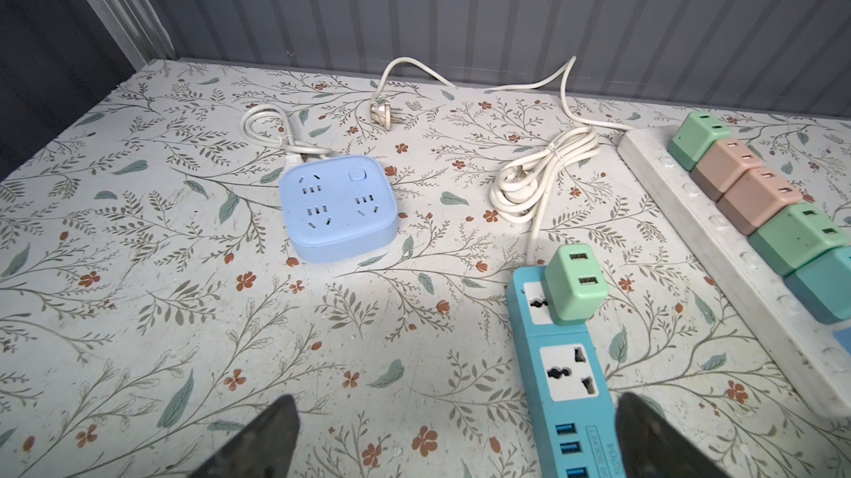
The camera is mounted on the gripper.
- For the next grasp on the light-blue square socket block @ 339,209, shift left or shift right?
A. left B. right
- A
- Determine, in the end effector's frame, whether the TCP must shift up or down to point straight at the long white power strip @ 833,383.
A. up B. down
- B
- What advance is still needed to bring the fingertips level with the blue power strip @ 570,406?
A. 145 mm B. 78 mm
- B
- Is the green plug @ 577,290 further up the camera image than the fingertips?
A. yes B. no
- A
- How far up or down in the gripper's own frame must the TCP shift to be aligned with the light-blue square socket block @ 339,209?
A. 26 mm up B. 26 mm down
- B
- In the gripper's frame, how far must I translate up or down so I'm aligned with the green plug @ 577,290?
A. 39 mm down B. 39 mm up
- A
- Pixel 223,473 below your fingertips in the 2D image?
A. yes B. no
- A
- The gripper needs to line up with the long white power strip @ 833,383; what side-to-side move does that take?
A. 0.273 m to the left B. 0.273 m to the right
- B
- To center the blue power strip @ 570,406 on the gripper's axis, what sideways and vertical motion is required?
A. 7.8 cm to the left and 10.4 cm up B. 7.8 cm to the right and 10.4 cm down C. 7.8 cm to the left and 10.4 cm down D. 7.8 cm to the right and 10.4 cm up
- B
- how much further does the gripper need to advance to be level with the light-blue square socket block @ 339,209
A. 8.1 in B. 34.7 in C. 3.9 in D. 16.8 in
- A
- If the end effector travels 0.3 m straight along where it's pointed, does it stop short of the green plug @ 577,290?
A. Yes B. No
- B
